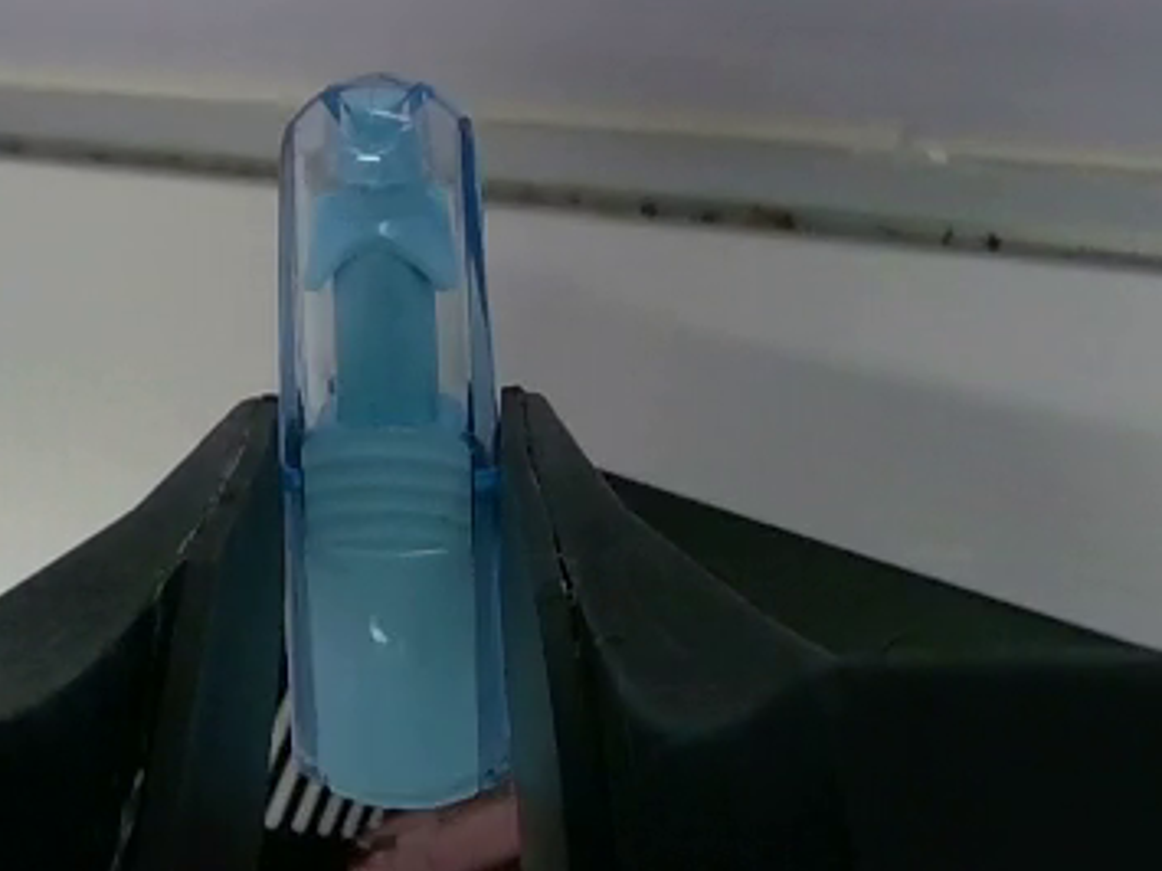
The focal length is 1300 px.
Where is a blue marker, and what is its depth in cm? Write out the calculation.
Position in the image: (387, 348)
Opposite edges: (378, 76), (401, 806)
Apparent span = √((401 − 378)² + (806 − 76)²) = 730 px
True span ≈ 8.0 cm
Distance from the camera = focal length × true span ÷ apparent span = 1300 × 8.0 ÷ 730 = 14.2 cm
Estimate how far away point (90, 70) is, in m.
0.51
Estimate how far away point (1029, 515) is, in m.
0.32
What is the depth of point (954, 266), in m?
0.35
